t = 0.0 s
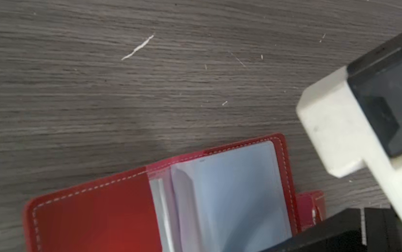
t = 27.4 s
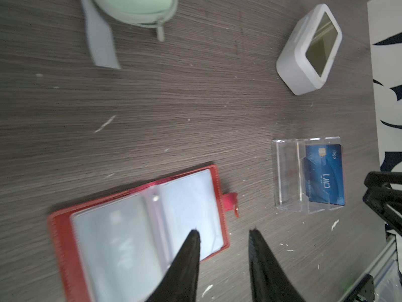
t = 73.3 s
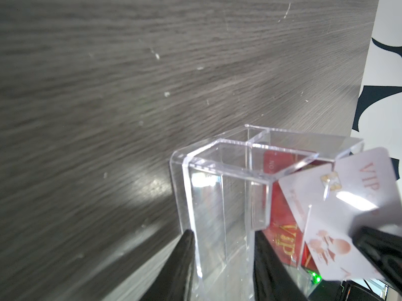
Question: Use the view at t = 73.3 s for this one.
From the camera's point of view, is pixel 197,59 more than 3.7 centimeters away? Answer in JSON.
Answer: {"answer": true}

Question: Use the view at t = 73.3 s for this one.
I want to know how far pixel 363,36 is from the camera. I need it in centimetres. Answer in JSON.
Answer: {"answer_cm": 26.0}

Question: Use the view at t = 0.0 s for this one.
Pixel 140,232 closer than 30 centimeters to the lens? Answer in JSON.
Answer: {"answer": true}

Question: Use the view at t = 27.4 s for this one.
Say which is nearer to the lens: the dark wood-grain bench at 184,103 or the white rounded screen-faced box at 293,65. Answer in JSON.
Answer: {"answer": "dark wood-grain bench"}

